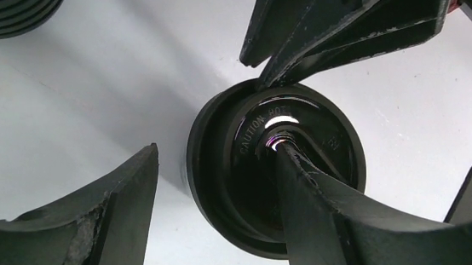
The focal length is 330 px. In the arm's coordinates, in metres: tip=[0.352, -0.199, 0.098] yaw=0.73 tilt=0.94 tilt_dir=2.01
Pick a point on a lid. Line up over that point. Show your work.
Lid: pixel (252, 179)
Where the gripper would land: (215, 154)
Error right in the picture ≈ 0.014 m
Error up in the picture ≈ -0.011 m
Picture right, in the arm's axes = (cos(yaw), sin(yaw)) = (cos(0.73), sin(0.73)) = (0.745, 0.667)
Picture up, in the arm's axes = (-sin(yaw), cos(yaw)) = (-0.667, 0.745)
Move = error right · picture right + error up · picture up = 0.014 · (0.745, 0.667) + (-0.011) · (-0.667, 0.745) = (0.018, 0.001) m
Goal = tip + move = (0.352, -0.199) + (0.018, 0.001) = (0.370, -0.198) m
Distance to move = √(0.018² + 0.001²) = 0.018 m
Lined up already (within 0.02 m)? 0.018 < 0.02, so yes
